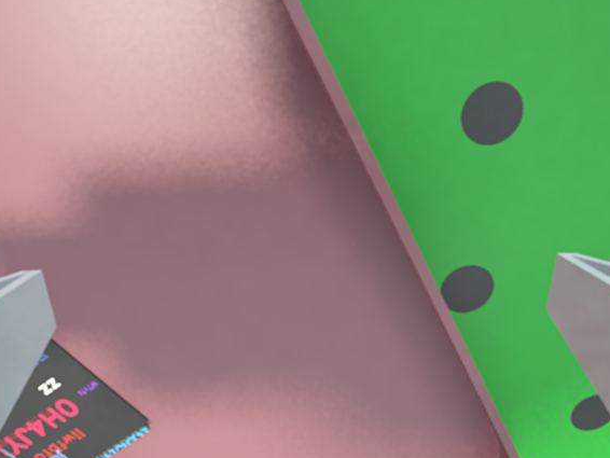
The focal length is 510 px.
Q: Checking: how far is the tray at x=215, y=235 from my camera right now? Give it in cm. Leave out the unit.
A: 11.7
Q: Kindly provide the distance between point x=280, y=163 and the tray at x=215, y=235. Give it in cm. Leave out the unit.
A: 2.3
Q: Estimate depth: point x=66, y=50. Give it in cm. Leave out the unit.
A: 9.9
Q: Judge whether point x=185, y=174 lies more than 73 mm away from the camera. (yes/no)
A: Yes
